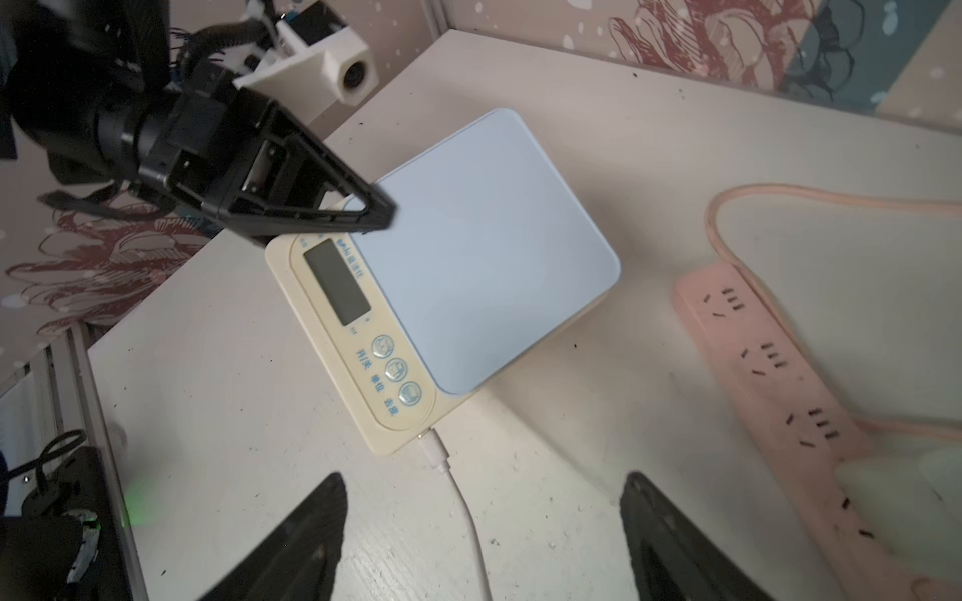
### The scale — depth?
190 millimetres.

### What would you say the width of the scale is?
168 millimetres.

